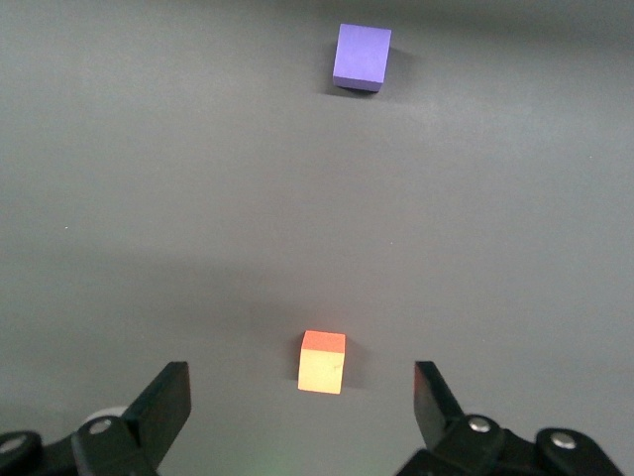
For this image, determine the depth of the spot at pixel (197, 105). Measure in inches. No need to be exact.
That's 21in.
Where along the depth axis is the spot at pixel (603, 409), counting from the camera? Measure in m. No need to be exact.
The depth is 0.57m.
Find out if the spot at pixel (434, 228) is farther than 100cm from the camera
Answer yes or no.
no
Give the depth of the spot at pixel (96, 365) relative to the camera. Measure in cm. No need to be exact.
The camera is 62cm from the spot at pixel (96, 365).
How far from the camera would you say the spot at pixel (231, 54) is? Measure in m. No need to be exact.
About 0.52m.
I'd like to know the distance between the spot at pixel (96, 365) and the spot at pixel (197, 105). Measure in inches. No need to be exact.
My estimate is 17in.
